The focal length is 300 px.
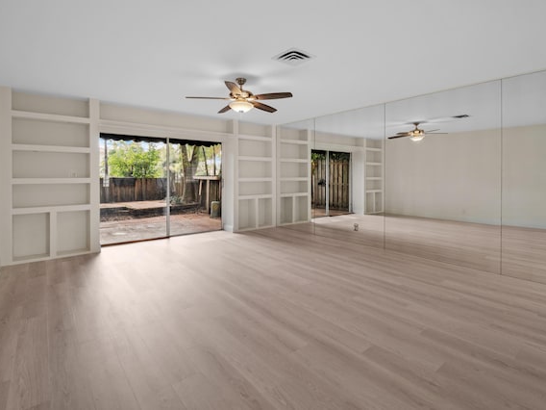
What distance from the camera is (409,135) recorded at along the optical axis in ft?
15.7

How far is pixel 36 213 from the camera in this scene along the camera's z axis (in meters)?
4.57

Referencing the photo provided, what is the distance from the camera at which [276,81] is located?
13.6ft

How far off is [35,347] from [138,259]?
7.88 feet

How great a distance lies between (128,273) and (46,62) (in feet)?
8.66

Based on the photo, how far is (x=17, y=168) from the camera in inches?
175

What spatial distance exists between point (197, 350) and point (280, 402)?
75 centimetres

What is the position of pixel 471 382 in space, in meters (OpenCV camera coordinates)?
(1.15, 1.03, 1.77)

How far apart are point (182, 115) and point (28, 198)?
2.96 metres

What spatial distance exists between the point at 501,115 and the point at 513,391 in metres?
3.40

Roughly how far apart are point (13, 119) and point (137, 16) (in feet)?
10.6

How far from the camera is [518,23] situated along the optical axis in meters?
2.64

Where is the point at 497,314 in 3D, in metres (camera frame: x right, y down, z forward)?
(1.98, 0.96, 2.69)

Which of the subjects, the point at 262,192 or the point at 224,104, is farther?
the point at 262,192

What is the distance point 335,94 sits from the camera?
189 inches

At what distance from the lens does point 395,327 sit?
2.43 meters

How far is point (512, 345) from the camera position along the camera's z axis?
2.18m

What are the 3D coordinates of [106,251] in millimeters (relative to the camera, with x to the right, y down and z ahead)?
(-2770, 773, 5014)

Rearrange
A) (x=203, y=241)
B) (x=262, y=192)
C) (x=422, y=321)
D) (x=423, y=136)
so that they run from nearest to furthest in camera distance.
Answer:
(x=422, y=321) < (x=423, y=136) < (x=203, y=241) < (x=262, y=192)

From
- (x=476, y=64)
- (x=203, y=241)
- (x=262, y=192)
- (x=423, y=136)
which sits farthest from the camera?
(x=262, y=192)

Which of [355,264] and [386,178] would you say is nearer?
[355,264]

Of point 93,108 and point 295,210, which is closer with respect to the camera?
point 93,108

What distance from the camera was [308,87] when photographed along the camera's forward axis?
4409 millimetres
